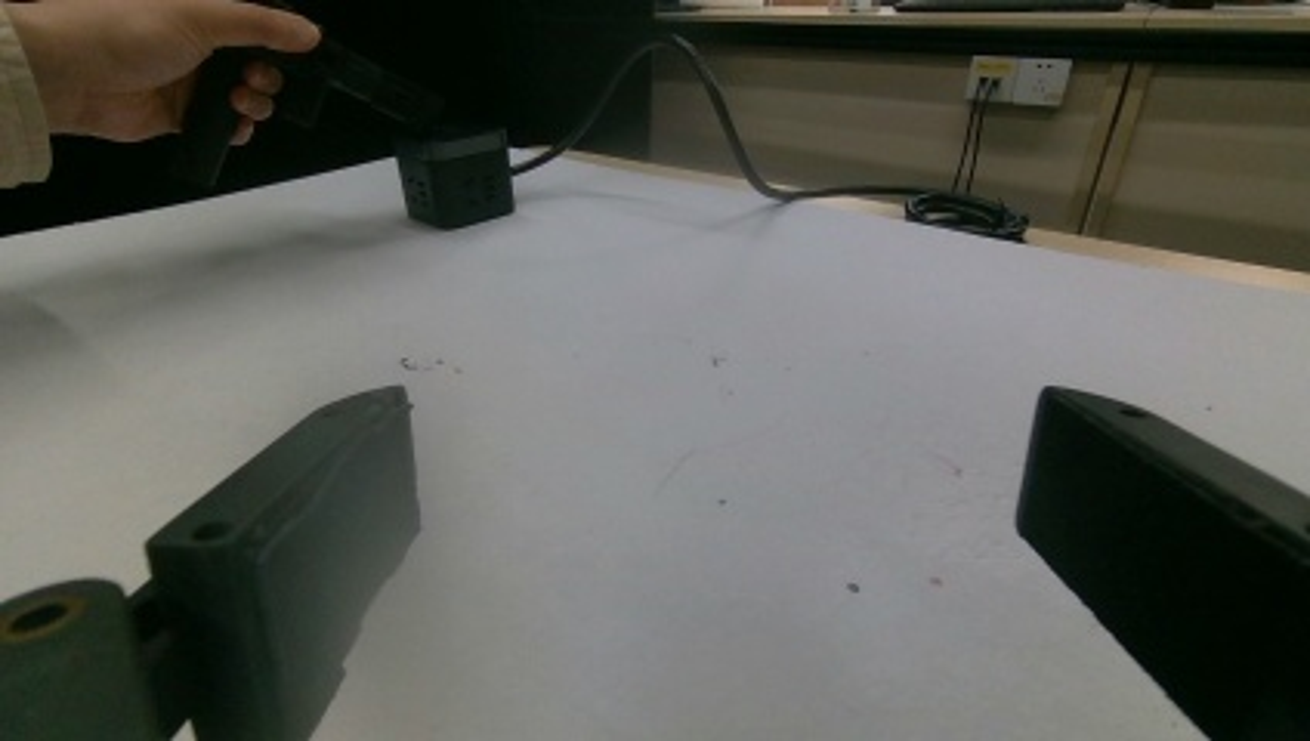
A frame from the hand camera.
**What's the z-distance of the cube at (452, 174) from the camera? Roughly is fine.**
43 centimeters.

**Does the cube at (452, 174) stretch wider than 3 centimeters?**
Yep.

